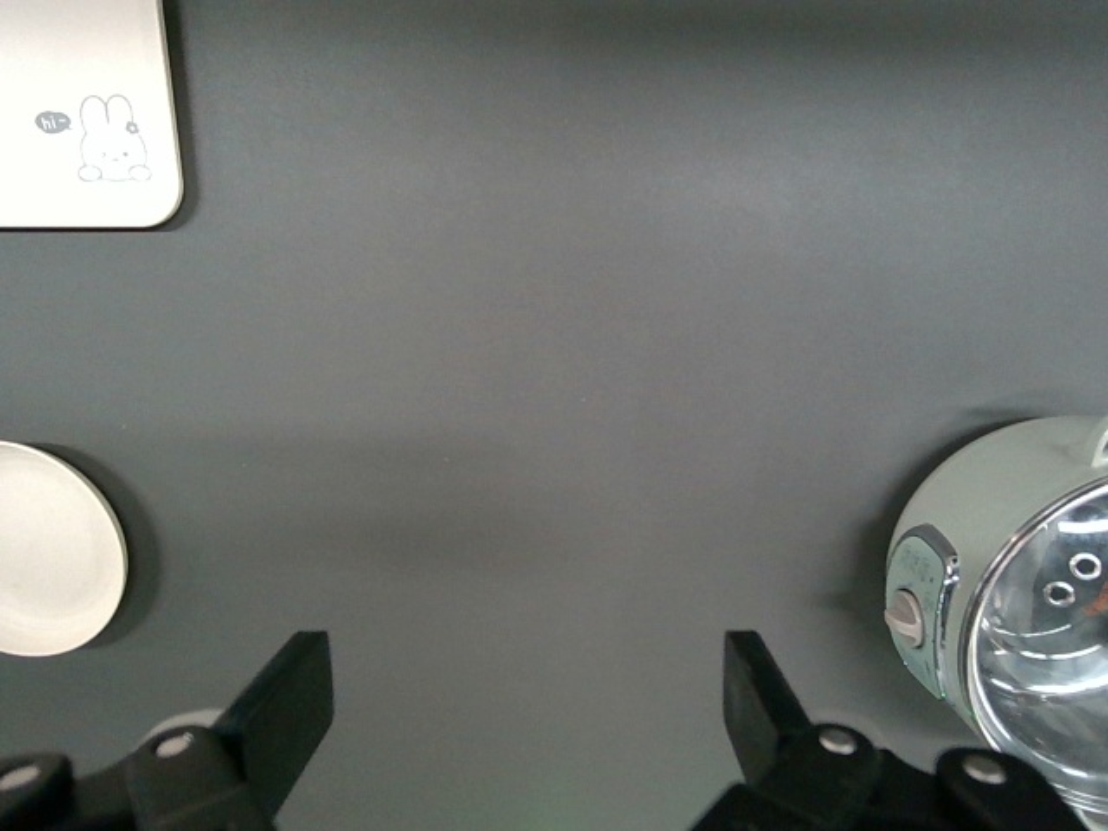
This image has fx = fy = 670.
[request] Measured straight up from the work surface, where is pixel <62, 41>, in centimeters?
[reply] 0.0 cm
